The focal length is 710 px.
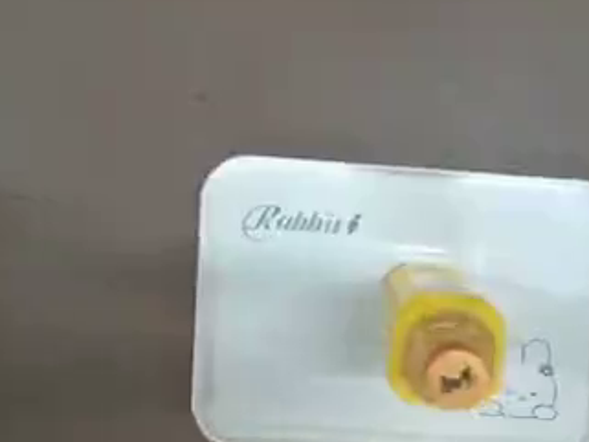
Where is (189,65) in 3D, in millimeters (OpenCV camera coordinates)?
(-74, -112, 534)

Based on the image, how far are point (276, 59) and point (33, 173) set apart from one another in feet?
0.65

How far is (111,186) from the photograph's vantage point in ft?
1.79

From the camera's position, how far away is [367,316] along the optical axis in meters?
0.53

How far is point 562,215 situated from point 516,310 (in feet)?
0.26

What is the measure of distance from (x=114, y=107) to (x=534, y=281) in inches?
13.16

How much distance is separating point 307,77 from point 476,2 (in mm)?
132

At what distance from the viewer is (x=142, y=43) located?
53.7 cm

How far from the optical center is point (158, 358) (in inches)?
21.53

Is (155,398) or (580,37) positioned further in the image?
(155,398)

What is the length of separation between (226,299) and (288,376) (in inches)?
2.93

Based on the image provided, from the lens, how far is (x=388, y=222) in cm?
52.0

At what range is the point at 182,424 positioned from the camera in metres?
0.55

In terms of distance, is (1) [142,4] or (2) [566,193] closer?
(2) [566,193]

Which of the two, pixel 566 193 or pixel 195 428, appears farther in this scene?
pixel 195 428

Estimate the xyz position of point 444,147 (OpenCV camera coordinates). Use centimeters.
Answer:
(11.0, -5.3, 51.4)

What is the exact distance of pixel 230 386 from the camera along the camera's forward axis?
1.767ft

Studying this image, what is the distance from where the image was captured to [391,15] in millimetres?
514

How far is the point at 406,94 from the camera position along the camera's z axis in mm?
516

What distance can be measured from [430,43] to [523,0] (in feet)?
0.24

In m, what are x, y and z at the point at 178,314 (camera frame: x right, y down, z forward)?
(-0.086, 0.071, 0.543)
